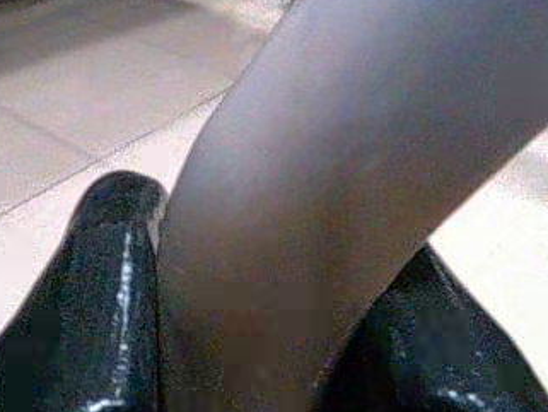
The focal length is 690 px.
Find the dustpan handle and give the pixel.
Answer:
(425, 58)

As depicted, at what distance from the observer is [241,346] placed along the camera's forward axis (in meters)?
0.066

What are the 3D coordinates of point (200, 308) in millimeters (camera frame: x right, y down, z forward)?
(-7, 10, 65)

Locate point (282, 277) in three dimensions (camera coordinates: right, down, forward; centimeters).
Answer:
(0.1, 0.6, 6.2)

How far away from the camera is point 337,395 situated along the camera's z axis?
70mm

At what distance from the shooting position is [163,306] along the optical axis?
68mm

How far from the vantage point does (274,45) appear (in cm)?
6.3

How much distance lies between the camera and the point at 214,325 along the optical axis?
65 mm

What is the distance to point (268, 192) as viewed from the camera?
5.9 cm

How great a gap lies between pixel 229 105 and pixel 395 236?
1.9cm

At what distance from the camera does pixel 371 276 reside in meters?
0.063

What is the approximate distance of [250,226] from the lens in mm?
60
